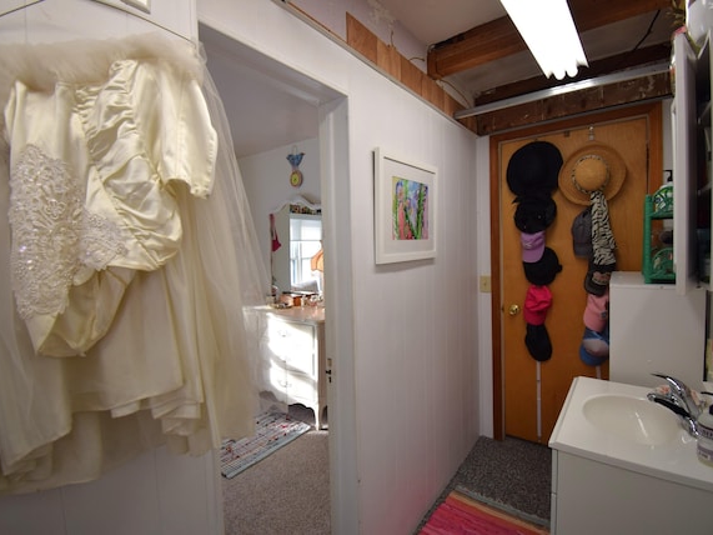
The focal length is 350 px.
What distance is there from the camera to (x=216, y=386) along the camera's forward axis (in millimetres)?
660

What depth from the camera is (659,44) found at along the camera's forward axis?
6.47 feet

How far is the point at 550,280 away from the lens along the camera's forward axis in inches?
91.7

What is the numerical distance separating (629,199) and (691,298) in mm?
769

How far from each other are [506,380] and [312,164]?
2.40 metres

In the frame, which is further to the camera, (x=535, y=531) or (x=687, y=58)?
(x=535, y=531)

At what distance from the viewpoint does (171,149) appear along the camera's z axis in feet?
1.76

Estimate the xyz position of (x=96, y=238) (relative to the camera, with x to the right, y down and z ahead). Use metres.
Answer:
(-0.38, -0.04, 0.50)

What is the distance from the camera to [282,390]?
9.68ft

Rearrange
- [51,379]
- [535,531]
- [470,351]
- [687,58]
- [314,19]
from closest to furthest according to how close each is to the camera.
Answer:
1. [51,379]
2. [687,58]
3. [314,19]
4. [535,531]
5. [470,351]

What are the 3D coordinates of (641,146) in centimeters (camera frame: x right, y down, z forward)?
(162, -69, 207)

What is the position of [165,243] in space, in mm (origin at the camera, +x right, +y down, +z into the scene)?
(-290, -37, 527)

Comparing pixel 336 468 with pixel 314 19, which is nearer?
pixel 314 19

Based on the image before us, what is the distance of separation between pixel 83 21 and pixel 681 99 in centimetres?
140

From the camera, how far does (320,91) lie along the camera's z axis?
4.23ft

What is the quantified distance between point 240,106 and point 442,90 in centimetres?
136

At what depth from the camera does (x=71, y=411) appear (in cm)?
56

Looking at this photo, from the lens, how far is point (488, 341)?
8.51 ft

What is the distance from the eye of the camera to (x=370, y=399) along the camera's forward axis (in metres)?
1.47

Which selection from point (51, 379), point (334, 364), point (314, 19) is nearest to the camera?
point (51, 379)

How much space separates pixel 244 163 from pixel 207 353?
3.55 meters

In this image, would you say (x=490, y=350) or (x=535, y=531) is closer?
(x=535, y=531)

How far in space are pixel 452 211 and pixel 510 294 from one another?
79cm
